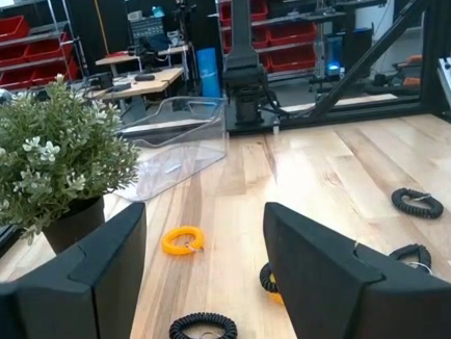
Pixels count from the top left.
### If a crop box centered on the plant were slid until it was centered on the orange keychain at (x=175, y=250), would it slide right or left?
right

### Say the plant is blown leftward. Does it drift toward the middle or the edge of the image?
the edge

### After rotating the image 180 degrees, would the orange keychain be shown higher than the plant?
yes

